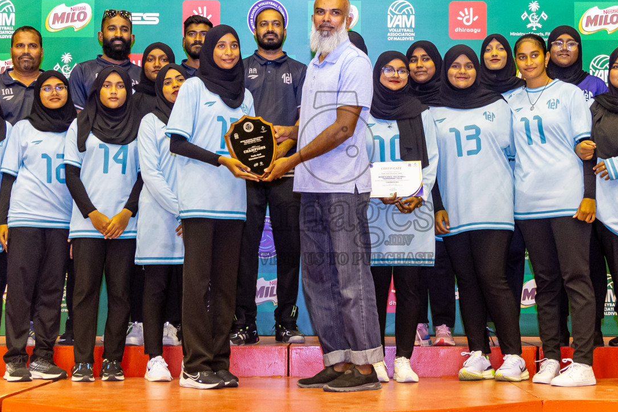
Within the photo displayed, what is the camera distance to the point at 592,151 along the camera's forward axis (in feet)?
11.7

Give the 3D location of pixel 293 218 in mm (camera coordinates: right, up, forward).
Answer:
(-97, -74, 4253)

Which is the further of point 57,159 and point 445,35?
point 445,35

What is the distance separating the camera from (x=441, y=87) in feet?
13.0

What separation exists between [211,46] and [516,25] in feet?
9.60

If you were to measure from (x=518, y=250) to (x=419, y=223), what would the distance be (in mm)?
961

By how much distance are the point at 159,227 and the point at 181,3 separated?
2459 millimetres

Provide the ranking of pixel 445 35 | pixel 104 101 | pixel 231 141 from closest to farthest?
1. pixel 231 141
2. pixel 104 101
3. pixel 445 35

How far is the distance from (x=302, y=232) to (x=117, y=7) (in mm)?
3216

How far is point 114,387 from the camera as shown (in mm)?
3558

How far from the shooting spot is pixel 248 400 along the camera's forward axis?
3.02 meters

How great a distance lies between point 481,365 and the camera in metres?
3.73

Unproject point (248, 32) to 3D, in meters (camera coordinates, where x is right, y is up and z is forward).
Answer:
(-0.48, 1.39, 5.46)

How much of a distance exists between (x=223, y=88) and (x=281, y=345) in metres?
1.61

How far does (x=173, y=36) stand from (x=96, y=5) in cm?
65

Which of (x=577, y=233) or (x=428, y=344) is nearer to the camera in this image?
(x=577, y=233)

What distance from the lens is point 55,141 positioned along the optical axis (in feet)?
13.2

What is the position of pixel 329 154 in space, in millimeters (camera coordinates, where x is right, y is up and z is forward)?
(94, 238, 3129)

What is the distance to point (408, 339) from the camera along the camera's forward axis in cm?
372

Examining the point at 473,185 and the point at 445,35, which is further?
the point at 445,35

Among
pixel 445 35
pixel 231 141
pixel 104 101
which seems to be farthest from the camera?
pixel 445 35

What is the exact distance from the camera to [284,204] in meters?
4.28

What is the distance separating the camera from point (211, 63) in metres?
3.48
